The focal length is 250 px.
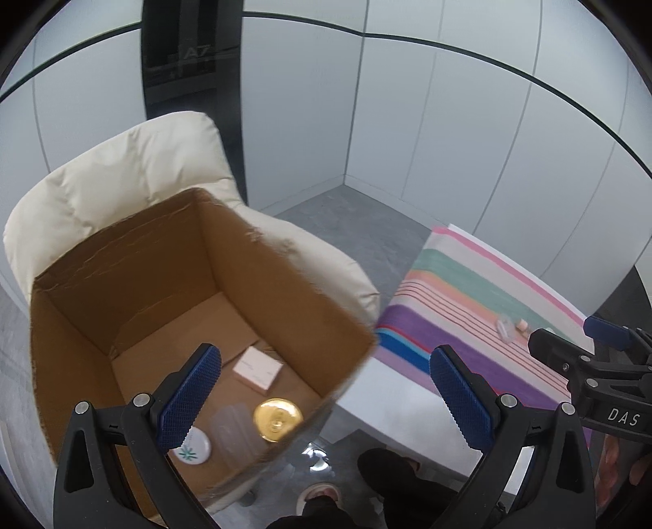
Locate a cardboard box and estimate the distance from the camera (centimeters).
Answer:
[135,260], 27.7 centimeters

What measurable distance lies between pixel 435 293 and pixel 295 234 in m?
0.28

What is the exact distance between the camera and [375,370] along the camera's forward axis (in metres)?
0.33

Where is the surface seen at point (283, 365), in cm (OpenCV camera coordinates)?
(-6.1, 13.8, 36.2)

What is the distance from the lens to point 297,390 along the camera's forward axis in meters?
0.34

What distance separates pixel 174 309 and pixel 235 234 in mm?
227

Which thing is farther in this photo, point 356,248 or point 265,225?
point 356,248

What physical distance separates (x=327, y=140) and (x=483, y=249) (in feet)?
3.54

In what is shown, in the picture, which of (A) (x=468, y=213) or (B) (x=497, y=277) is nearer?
(B) (x=497, y=277)

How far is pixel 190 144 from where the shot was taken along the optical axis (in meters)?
0.39

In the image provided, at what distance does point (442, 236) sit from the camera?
0.56 metres

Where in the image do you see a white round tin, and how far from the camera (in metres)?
(191, 450), 0.236 metres

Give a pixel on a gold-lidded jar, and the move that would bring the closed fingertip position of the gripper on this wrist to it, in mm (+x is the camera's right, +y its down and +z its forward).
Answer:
(278, 418), offset (-52, 132, 122)

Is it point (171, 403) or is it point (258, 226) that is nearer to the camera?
point (171, 403)

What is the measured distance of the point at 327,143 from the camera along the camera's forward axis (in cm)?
128.7

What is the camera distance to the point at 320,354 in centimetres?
25.6

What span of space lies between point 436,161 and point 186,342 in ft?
4.32

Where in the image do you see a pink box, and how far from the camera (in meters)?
[258, 371], 0.298 meters

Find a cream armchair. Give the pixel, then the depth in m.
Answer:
[122,162], 0.322 m

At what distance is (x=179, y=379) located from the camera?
7.5 cm

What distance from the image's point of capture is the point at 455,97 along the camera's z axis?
0.84 m

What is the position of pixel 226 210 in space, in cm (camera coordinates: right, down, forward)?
(-10.7, -7.1, 25.4)
